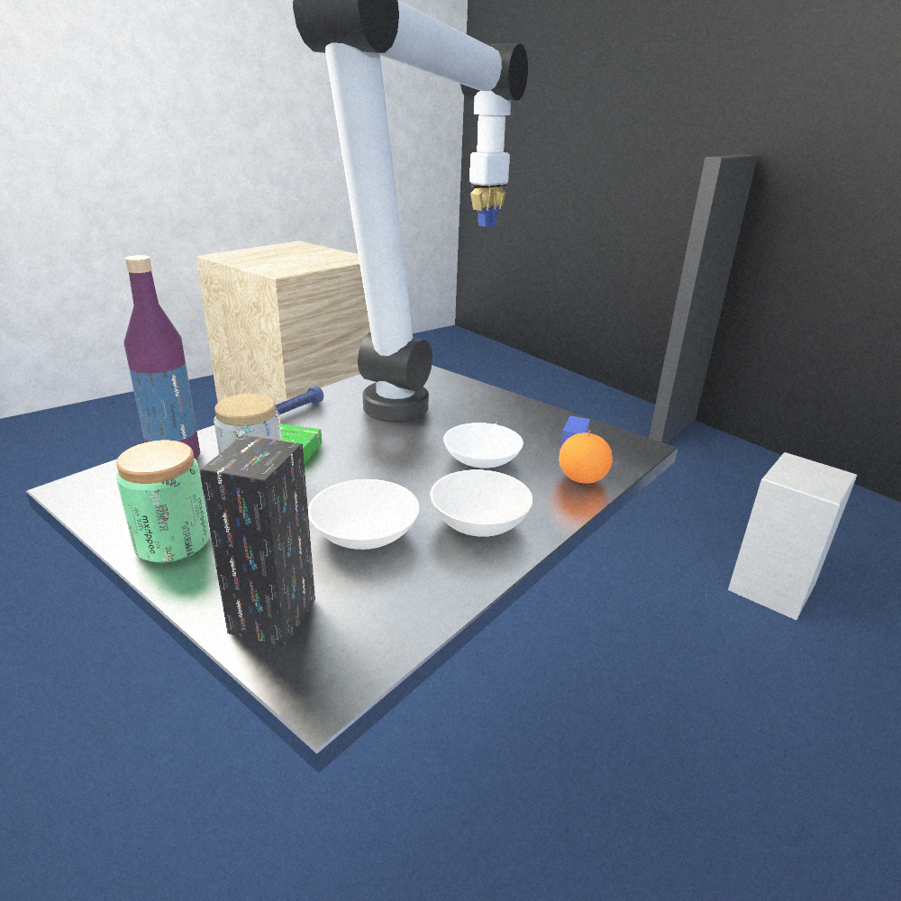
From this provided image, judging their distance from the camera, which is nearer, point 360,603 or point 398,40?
point 360,603

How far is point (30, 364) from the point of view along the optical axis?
9.702 ft

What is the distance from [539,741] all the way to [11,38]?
10.283 ft

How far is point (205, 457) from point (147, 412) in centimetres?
11.2

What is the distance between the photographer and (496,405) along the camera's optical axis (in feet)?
3.99

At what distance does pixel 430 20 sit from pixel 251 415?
63.3 cm

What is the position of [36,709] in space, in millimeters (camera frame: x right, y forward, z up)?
(-1013, 1574, -634)

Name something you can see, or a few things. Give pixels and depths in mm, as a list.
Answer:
- box (260, 536): 597 mm

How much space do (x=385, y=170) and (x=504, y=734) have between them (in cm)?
128.1

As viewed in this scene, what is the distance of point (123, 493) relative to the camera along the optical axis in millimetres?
728

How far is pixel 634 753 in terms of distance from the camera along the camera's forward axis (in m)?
1.52

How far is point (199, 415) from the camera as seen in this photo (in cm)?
306.6

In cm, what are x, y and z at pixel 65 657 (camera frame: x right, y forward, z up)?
(-103.2, 172.3, -55.4)

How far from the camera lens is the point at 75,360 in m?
3.07

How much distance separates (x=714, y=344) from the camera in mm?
3026

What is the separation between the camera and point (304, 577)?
2.234 feet

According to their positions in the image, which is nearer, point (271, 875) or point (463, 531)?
point (463, 531)

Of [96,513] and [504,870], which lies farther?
[504,870]
